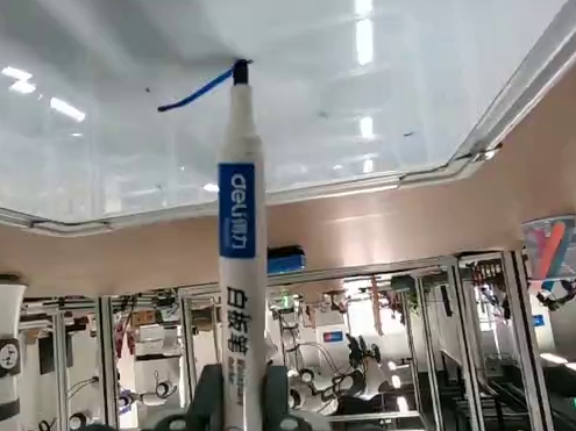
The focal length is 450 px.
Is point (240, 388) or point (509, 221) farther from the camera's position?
point (509, 221)

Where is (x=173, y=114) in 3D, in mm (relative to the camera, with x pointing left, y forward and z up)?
(43, 172, 38)

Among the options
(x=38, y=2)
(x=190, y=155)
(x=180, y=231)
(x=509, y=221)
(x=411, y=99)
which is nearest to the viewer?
(x=38, y=2)

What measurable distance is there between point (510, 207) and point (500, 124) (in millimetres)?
366

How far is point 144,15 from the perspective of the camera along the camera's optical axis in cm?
11.5

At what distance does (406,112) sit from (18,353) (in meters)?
0.70

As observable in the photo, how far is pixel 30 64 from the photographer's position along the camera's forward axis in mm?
128

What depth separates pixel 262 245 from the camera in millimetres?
134

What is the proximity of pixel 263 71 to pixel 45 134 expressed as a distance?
9.2cm

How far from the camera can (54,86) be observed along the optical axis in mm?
141

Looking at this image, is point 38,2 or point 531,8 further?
point 531,8

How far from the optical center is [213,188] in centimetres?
28.2

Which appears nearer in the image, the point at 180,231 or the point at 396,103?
the point at 396,103

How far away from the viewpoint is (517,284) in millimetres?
1116

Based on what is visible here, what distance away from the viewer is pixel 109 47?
0.410 feet

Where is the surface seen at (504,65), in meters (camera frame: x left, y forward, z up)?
(-0.077, 0.165, 0.053)

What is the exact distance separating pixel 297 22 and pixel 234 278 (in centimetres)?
7.4

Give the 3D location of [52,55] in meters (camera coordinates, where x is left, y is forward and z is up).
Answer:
(0.065, 0.125, 0.045)

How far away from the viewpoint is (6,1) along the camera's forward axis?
10.2 centimetres

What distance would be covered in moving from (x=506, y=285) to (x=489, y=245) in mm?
185

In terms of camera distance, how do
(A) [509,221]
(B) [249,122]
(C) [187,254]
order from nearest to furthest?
(B) [249,122]
(C) [187,254]
(A) [509,221]

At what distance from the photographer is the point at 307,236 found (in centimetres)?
58.5

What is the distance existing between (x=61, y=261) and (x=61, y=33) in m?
0.48
